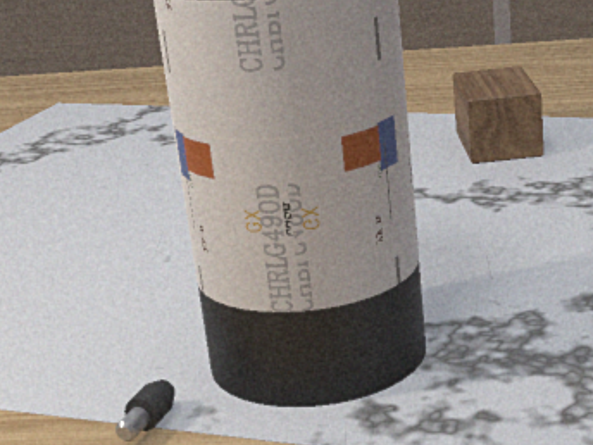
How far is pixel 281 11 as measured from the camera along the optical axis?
18.89 inches

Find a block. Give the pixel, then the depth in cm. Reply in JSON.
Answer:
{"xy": [499, 114], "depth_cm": 76.8}

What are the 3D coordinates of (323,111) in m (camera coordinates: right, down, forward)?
(0.009, -0.039, 0.494)

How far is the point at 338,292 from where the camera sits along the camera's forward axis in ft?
1.696

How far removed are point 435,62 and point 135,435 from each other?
53.9 cm

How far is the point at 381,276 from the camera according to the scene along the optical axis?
0.524 m

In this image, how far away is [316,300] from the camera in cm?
51.7

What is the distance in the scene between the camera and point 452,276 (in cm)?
63.4

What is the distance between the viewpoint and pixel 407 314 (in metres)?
0.540

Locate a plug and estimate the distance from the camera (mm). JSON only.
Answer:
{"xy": [145, 409], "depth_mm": 525}

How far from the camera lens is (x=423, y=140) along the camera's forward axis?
0.829 meters

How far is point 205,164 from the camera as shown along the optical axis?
512 millimetres

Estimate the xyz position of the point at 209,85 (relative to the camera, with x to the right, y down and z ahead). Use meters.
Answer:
(-0.030, -0.047, 0.497)

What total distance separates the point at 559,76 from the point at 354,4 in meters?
0.467
